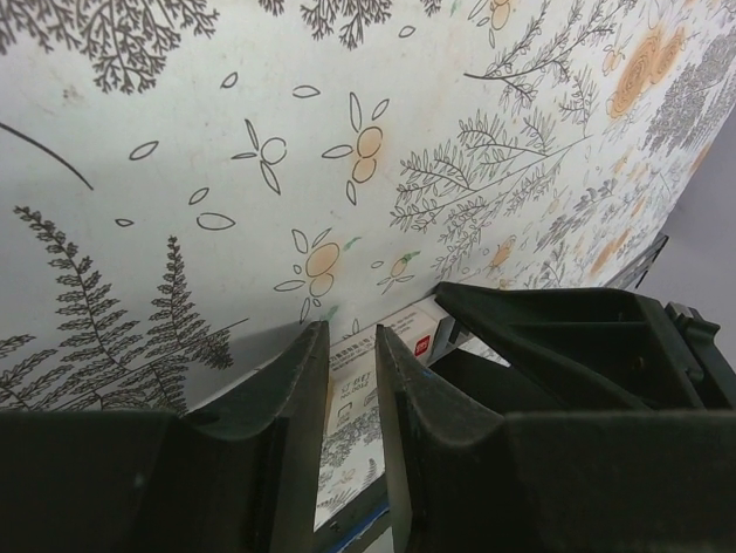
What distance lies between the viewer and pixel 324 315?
0.506 ft

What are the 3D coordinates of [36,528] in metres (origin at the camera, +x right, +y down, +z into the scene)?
(-0.021, 0.016, 0.028)

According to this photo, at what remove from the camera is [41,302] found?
3.32 inches

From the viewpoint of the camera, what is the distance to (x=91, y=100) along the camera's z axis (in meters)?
0.07

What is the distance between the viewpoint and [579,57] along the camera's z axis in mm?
189

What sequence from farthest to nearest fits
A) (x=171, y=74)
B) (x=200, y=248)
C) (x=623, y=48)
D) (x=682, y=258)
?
(x=682, y=258) > (x=623, y=48) > (x=200, y=248) > (x=171, y=74)

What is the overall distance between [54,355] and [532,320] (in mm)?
163

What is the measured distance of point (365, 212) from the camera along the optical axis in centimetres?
14.1

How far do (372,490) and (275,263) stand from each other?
236mm

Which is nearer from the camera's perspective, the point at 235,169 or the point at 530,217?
the point at 235,169

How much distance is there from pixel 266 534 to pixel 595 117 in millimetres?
246

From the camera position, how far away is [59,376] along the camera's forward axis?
0.10 m

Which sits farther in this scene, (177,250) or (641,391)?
(641,391)

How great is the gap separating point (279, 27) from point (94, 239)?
0.06m

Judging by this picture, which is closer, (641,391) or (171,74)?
(171,74)

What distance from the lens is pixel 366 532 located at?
1.129 feet

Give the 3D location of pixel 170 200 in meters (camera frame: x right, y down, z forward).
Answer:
(-0.041, -0.015, 0.093)

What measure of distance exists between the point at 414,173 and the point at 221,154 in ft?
0.23

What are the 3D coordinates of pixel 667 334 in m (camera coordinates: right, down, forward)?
(0.106, 0.021, 0.164)

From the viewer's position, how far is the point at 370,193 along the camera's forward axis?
13.8cm

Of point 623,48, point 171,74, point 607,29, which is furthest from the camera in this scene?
point 623,48

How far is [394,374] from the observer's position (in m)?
0.10

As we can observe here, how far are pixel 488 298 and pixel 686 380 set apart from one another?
0.245 ft
